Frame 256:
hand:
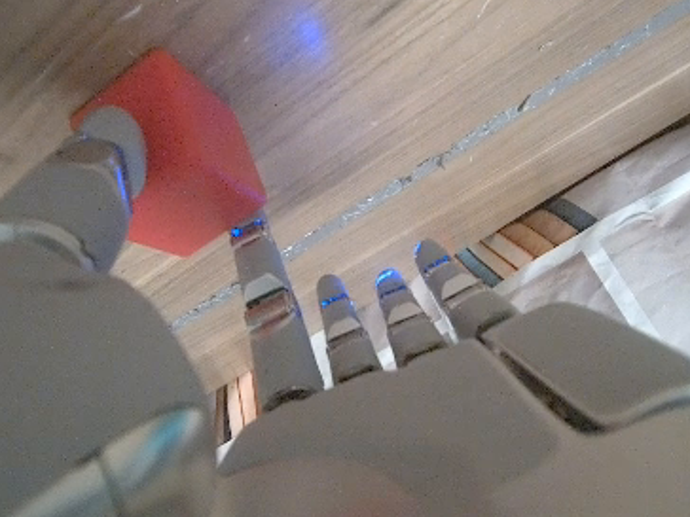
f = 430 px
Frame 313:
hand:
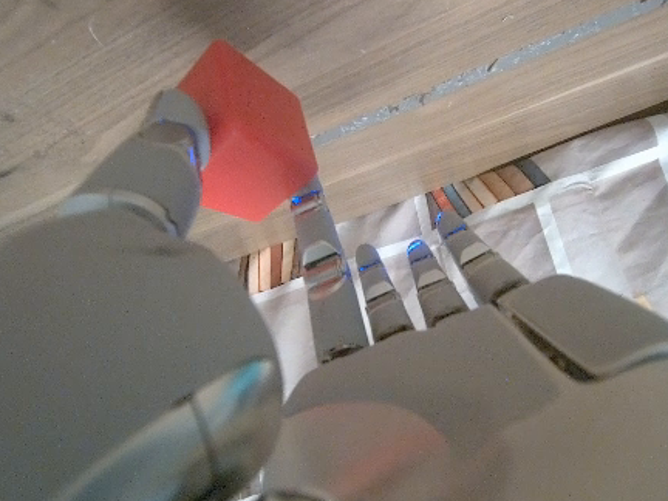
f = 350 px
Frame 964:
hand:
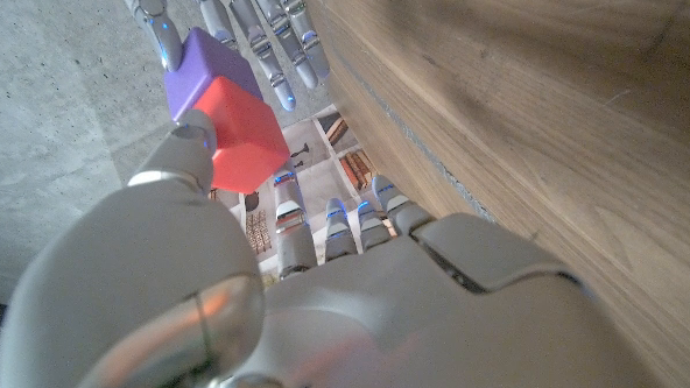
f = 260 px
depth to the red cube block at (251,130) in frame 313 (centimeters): 12.4
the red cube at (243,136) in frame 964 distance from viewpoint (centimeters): 12.9
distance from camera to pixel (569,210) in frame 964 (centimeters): 18.6
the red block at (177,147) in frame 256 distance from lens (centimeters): 11.9
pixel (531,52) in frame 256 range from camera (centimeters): 21.9
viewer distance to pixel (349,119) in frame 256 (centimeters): 20.3
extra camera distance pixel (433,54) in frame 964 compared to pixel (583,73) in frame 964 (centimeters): 11.1
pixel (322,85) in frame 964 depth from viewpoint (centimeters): 88.5
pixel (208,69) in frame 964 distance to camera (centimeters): 14.0
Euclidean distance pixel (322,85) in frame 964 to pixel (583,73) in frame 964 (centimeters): 81.9
